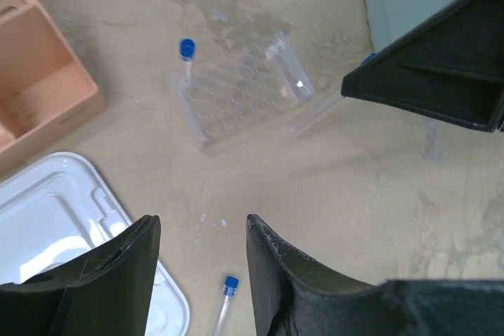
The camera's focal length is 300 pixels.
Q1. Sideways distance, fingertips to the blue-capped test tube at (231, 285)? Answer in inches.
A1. Right by 0.8 in

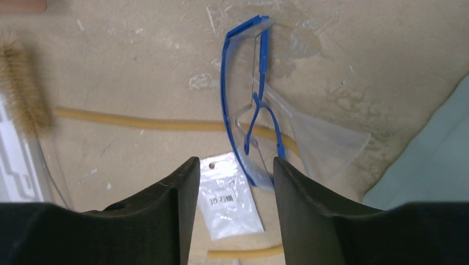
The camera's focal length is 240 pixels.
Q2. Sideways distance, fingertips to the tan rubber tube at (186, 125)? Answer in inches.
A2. Left by 1.9 in

